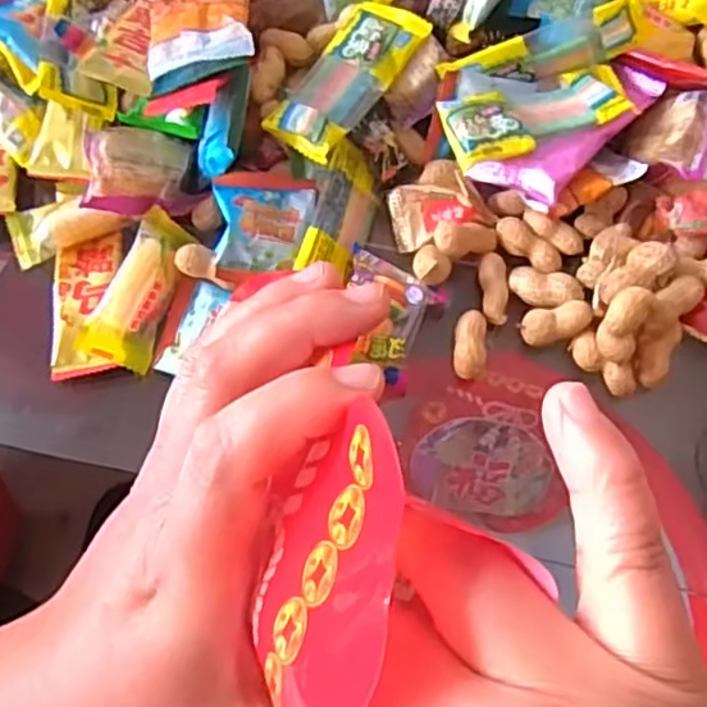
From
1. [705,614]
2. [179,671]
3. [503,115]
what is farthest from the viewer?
[705,614]

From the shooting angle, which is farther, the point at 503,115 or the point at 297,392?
the point at 503,115

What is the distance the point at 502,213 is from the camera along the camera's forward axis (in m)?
0.369

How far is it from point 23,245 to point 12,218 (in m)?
0.018

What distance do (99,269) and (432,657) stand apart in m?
0.268

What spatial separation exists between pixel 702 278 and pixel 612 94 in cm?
9.5

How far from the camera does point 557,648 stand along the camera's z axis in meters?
0.154

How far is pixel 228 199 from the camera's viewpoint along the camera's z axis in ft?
1.145

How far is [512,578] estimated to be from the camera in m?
0.166

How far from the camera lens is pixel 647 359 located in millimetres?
343

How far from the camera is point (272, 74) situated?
1.177 feet

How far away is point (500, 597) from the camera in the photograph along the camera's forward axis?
0.532 ft

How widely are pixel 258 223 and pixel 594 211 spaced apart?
162 millimetres

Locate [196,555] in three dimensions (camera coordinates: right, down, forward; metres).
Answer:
(-0.038, 0.049, 0.192)

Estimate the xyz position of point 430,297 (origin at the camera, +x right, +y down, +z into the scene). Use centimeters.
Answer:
(3.6, -2.6, 34.5)

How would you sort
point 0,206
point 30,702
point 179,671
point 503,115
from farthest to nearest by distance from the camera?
point 0,206 → point 503,115 → point 30,702 → point 179,671

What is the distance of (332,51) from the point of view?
358 millimetres

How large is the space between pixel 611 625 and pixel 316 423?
3.04 inches

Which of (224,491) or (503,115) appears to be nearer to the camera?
(224,491)

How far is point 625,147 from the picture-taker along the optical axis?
0.369m

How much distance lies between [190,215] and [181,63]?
2.81 inches

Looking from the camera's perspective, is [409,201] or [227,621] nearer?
[227,621]

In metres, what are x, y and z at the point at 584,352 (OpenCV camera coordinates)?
(0.106, -0.001, 0.346)
